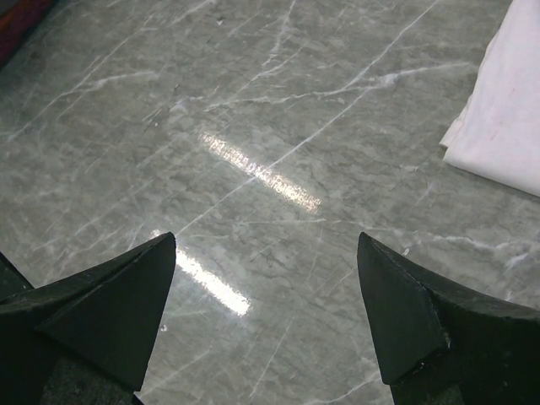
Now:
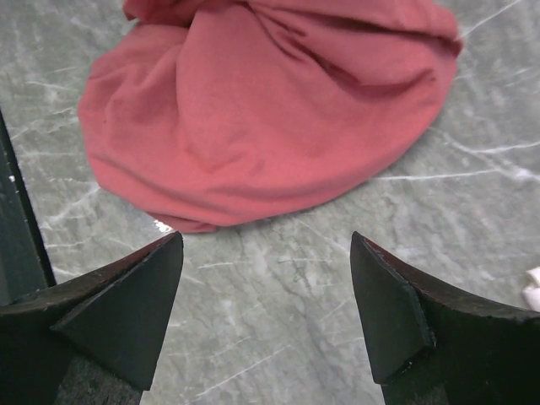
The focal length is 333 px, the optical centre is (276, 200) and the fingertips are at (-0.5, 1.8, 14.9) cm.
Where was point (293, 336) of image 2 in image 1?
[292, 308]
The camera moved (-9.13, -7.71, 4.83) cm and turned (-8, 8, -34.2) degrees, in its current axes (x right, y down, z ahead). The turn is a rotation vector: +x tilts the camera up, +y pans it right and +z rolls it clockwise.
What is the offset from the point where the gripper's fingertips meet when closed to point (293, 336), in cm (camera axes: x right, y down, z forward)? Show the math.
In image 1: (292, 308)
Lens distortion: small
With the camera's turn undone = (292, 308) rotated by (8, -8, 34.2) degrees = (199, 239)
Parallax in y = 239 − 336 = -97 px
Pixels from centre = 239 − 200 = 39 px
Depth = (focal length × move down − pixels from centre × move ahead) / parallax = (333 × (-7.71) − 39 × 4.83) / (-97) = (-2567.43 − 188.37) / (-97) = -2755.8 / (-97) = 28.4 cm
Right of the camera = (x − centre x) × depth / focal length = (293 − 276) × 28.4 / 333 = 1.4 cm
Down from the camera = (y − centre y) × depth / focal length = (336 − 200) × 28.4 / 333 = 11.6 cm
Offset = (right, down, depth) − fingertips = (1.4, 11.6, 28.4) − (-0.5, 1.8, 14.9) = (1.9, 9.8, 13.5) cm
Would closing now pinch that exact spot? no
